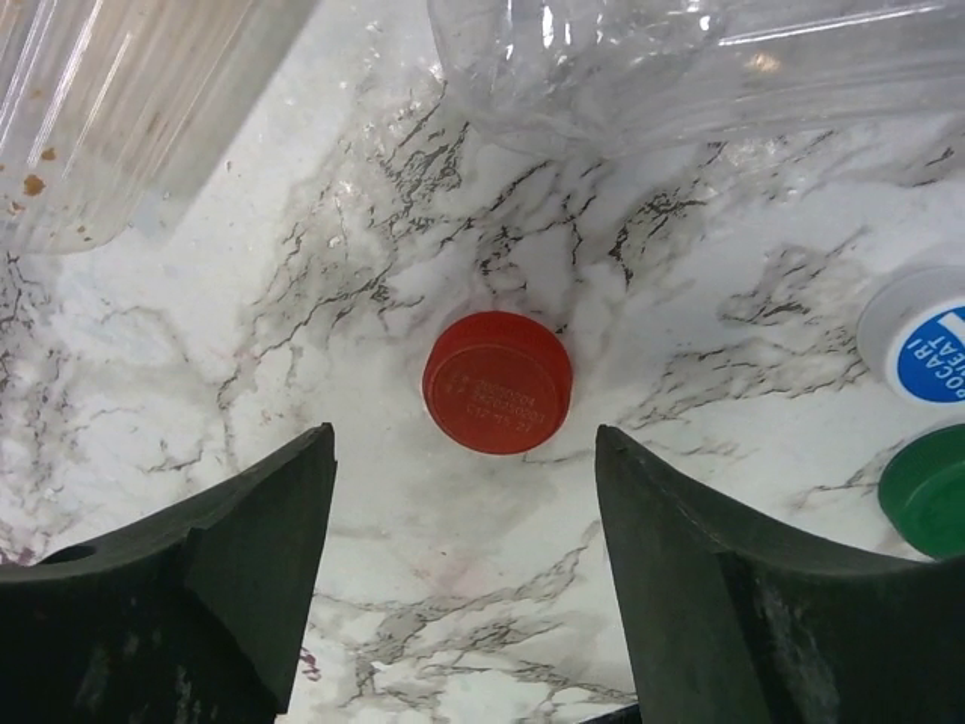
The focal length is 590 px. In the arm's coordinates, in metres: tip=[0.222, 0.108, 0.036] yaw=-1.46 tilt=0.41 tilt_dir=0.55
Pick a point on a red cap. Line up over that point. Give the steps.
Red cap: at (498, 380)
Where the gripper would land: (474, 416)
Error right in the image ≈ 0.006 m
Error up in the image ≈ 0.011 m
Image right, in the arm's axes = (cos(yaw), sin(yaw)) = (cos(-1.46), sin(-1.46)) = (0.111, -0.994)
Image up, in the arm's axes = (-sin(yaw), cos(yaw)) = (0.994, 0.111)
Move = error right · image right + error up · image up = 0.006 · (0.111, -0.994) + 0.011 · (0.994, 0.111) = (0.012, -0.005) m
Goal = tip + move = (0.222, 0.108) + (0.012, -0.005) = (0.234, 0.103) m
Length of the move = √(0.012² + (-0.005)²) = 0.013 m
Lined up before moving (within 0.02 m)? 0.013 < 0.02, so yes
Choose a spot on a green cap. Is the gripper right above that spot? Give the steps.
Green cap: at (923, 483)
Where the gripper would land: (474, 416)
Error right in the image ≈ 0.118 m
Error up in the image ≈ -0.014 m
Image right, in the arm's axes = (cos(yaw), sin(yaw)) = (cos(-1.46), sin(-1.46)) = (0.111, -0.994)
Image up, in the arm's axes = (-sin(yaw), cos(yaw)) = (0.994, 0.111)
Move = error right · image right + error up · image up = 0.118 · (0.111, -0.994) + (-0.014) · (0.994, 0.111) = (-0.001, -0.119) m
Goal = tip + move = (0.222, 0.108) + (-0.001, -0.119) = (0.221, -0.011) m
Length of the move = √((-0.001)² + (-0.119)²) = 0.119 m
Lined up (within 0.02 m)? 0.119 ≥ 0.02, so no
